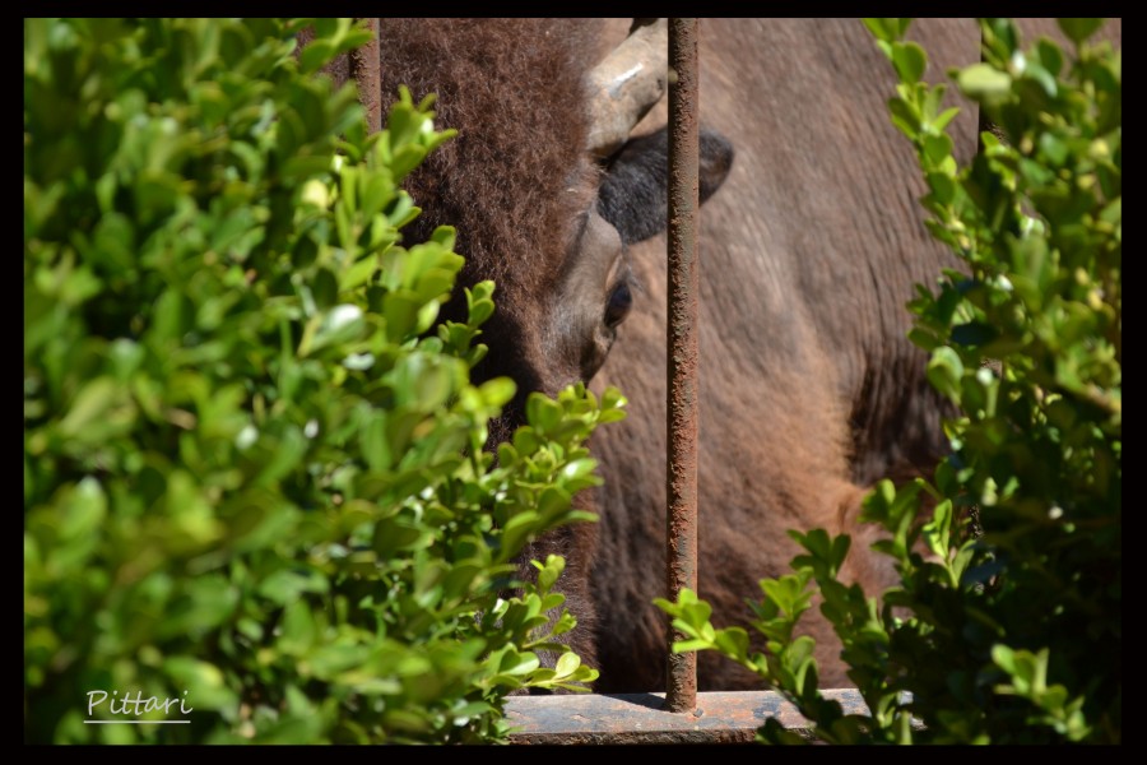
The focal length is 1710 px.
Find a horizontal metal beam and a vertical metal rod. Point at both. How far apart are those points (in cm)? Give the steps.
Horizontal metal beam: at (656, 719), depth ~ 120.0 cm
Vertical metal rod: at (681, 341), depth ~ 119.8 cm
Gap across the image ~ 26.6 cm
Depth gap = 120.0 - 119.8 = 0.2 cm
Distance = sqrt(gap across the image**2 + depth gap**2) = sqrt(26.6**2 + 0.2**2) = 26.6 cm
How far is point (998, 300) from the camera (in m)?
0.86
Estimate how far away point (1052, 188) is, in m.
0.81
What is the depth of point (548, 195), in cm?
163.5
